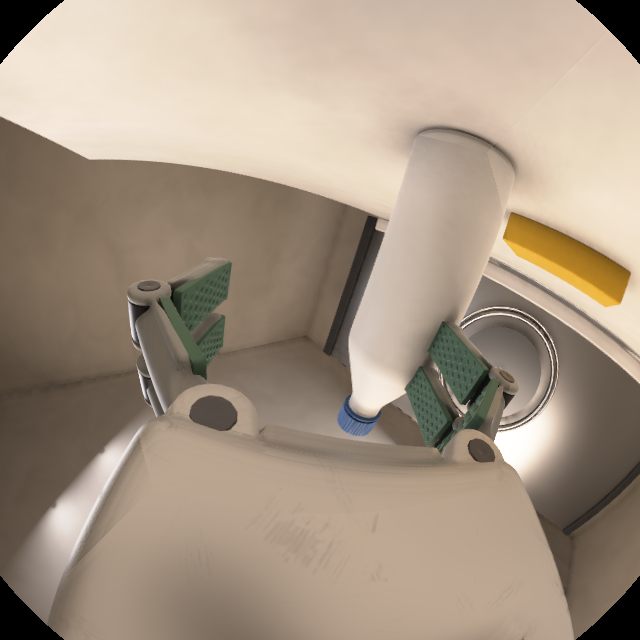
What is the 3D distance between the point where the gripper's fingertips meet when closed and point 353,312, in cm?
183.4

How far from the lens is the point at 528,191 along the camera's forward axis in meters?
0.107

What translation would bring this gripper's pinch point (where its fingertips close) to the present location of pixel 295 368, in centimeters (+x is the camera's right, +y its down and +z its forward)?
(-27.6, 52.9, 255.4)

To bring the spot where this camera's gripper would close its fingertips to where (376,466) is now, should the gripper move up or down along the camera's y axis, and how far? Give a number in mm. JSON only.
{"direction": "down", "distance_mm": 16}

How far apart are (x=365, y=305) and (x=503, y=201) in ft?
0.336

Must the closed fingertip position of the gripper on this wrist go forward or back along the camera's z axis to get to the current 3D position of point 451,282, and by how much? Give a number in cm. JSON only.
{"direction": "back", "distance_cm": 1.7}

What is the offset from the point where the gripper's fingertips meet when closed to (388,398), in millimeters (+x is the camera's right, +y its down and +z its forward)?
(42, 46, 30)

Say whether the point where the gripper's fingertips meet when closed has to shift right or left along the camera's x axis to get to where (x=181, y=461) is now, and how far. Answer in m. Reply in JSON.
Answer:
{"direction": "left", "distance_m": 0.023}

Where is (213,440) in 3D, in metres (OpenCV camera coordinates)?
(-0.015, 0.017, 0.031)

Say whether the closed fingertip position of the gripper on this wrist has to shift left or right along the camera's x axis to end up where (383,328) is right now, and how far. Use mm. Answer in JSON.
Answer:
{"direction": "right", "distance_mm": 30}

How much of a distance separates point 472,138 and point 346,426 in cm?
21.1

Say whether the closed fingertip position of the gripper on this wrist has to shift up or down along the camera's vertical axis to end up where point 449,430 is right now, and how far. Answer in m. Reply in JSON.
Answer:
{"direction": "down", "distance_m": 0.044}

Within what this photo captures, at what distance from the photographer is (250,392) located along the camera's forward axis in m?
2.159

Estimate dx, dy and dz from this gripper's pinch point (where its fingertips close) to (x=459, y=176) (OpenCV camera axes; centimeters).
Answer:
(6.2, -7.6, -3.7)

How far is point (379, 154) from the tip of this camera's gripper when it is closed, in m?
0.172

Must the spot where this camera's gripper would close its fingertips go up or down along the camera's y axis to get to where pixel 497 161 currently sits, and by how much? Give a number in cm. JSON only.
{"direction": "up", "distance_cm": 8.6}

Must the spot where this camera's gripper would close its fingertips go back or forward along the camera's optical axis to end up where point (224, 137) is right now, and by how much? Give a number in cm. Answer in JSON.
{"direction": "forward", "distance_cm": 10.1}

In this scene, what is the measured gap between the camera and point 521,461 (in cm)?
105.1

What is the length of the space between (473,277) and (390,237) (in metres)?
0.051

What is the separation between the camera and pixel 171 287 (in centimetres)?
7.6
